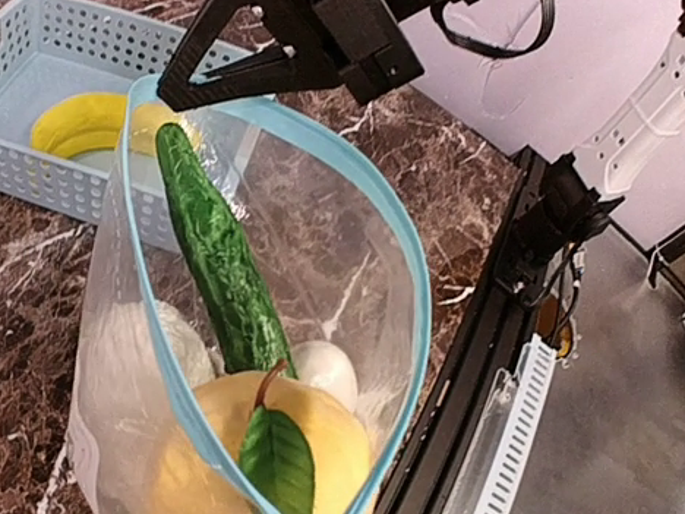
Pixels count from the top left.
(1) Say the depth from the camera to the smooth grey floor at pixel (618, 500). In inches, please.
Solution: Depth: 18.4 inches.
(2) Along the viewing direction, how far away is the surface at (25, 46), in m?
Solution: 0.437 metres, roughly.
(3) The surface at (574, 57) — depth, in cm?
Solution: That's 62.9 centimetres.
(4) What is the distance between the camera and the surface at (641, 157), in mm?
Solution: Estimated at 424 millimetres.
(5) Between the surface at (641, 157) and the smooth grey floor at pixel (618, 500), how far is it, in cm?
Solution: Roughly 37.3 centimetres.
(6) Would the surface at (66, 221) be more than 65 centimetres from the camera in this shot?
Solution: No
